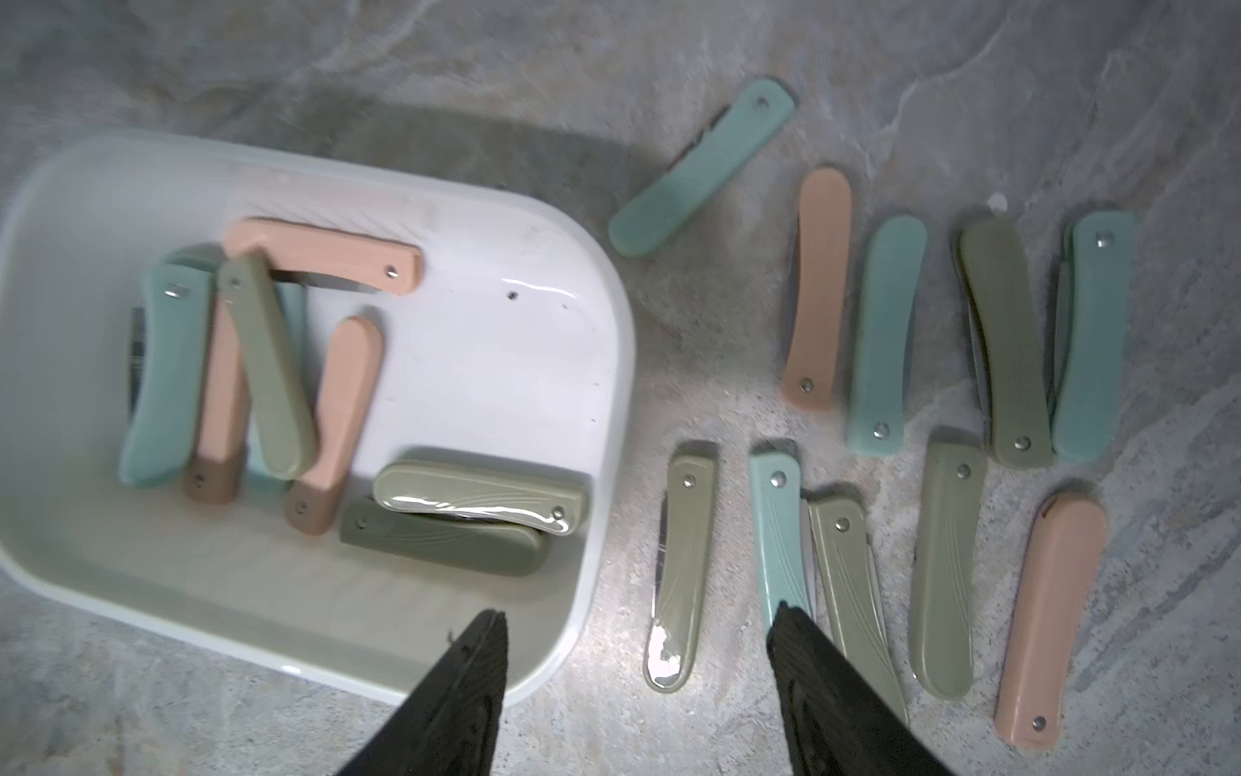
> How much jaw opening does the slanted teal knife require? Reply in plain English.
About 0.023 metres, judging by the image.
